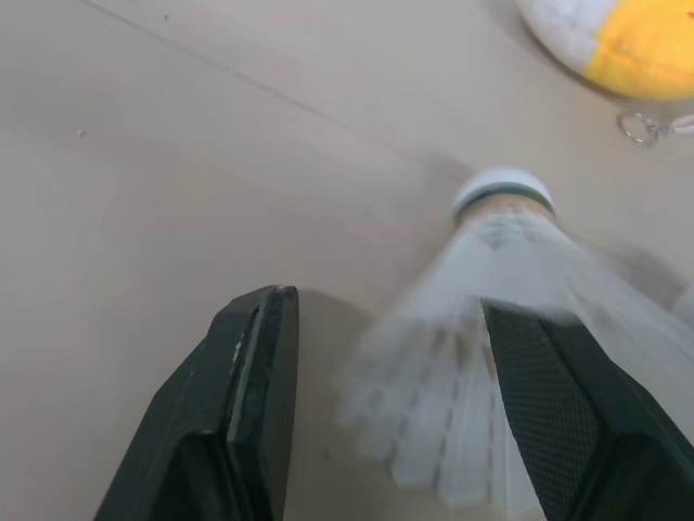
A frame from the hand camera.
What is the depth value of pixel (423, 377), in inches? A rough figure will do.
Looks like 4 inches.
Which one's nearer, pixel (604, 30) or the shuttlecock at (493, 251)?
That's the shuttlecock at (493, 251).
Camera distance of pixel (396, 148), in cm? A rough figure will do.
It's 13 centimetres away.
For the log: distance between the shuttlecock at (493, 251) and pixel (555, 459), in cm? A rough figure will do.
Approximately 5 centimetres.
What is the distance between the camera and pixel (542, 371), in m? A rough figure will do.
Approximately 0.07 metres.
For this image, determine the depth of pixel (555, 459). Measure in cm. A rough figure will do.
The camera is 7 centimetres from pixel (555, 459).
